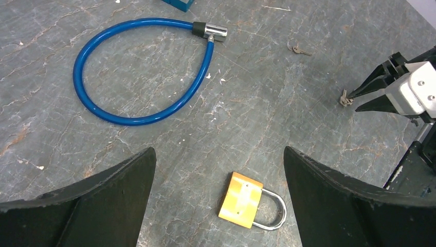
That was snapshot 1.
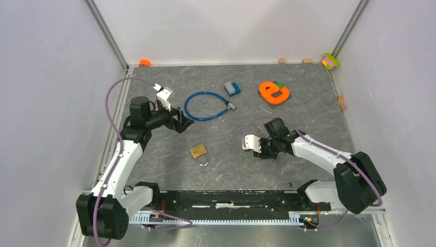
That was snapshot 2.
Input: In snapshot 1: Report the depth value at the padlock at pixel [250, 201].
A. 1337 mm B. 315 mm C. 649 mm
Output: B. 315 mm
